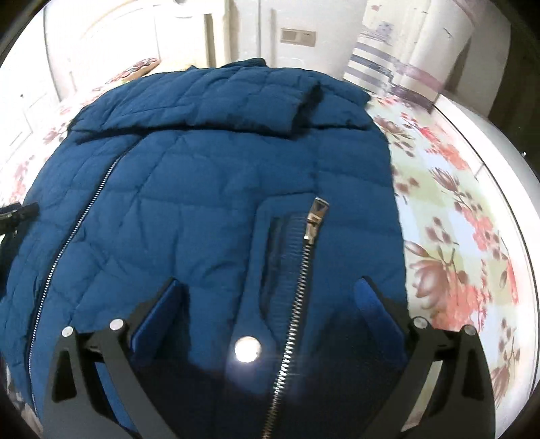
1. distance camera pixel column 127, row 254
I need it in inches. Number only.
4.4
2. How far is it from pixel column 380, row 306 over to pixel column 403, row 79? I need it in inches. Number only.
18.9
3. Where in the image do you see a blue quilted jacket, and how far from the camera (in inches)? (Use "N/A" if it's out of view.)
column 208, row 189, 5.6 inches
